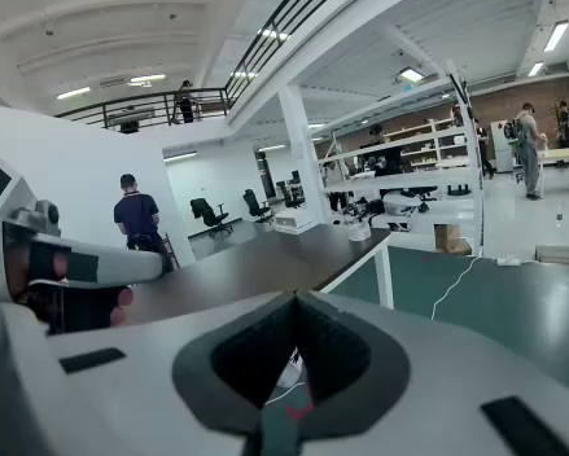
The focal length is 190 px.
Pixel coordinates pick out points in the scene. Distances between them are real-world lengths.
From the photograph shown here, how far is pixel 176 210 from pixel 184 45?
5825 millimetres

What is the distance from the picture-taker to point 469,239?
1.807 metres

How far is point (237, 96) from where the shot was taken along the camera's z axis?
4138 millimetres

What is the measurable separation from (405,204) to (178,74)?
848.0cm

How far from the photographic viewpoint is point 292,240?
44.20 inches

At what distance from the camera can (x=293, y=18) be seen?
6.046 ft

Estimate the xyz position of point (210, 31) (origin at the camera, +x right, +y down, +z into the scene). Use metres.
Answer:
(-2.136, -5.206, 3.545)

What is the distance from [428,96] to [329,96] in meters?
2.568

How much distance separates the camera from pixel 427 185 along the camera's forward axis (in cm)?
154.6

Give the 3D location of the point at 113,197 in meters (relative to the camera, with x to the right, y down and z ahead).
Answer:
(-2.279, -0.317, 2.129)

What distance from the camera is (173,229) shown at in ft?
9.183

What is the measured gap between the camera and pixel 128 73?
170.65 inches

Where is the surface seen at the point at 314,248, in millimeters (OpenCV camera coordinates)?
(142, 98, 937)

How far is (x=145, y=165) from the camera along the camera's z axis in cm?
243.1

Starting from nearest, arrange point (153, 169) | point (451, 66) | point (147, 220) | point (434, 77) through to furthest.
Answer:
point (451, 66)
point (434, 77)
point (147, 220)
point (153, 169)

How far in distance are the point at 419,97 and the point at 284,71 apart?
186.2cm

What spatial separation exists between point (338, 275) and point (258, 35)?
13.190 feet

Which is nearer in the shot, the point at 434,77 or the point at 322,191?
the point at 434,77

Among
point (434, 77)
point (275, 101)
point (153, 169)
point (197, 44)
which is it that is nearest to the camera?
point (434, 77)

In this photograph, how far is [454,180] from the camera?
4.424ft

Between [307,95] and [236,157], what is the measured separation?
323.3 cm

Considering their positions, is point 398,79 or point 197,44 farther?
point 197,44
